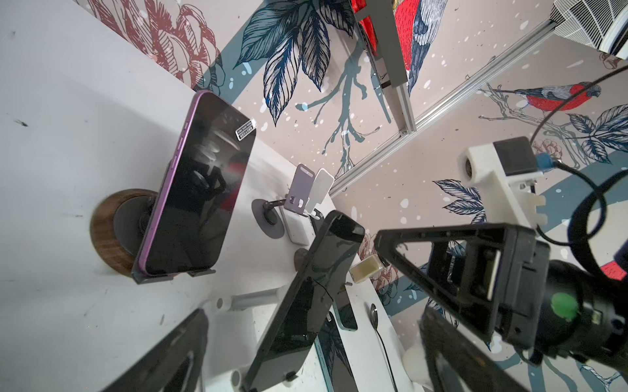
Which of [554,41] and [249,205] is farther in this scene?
[554,41]

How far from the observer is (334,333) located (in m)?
0.37

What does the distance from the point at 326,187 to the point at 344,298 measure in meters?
0.23

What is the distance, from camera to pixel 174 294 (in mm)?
208

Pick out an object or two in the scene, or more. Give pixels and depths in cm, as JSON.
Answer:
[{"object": "black phone", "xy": [306, 298], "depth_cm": 17.8}]

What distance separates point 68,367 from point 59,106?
0.22 m

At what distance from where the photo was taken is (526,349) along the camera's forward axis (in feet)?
0.42

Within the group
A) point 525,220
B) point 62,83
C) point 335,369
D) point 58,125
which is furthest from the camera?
point 335,369

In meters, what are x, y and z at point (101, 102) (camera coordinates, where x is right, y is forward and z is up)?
(-0.247, 0.258, 0.098)

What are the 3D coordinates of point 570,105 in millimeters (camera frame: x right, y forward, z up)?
(766, 652, 240)

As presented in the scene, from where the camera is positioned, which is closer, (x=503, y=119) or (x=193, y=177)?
(x=193, y=177)

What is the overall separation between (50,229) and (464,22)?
94.5 cm

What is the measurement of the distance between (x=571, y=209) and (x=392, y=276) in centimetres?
51.1

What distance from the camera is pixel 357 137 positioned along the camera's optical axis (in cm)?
84.2

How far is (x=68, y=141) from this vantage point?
8.06 inches

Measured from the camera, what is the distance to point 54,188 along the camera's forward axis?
0.580ft

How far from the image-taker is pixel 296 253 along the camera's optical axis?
0.43 meters

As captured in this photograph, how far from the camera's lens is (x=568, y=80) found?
673 millimetres
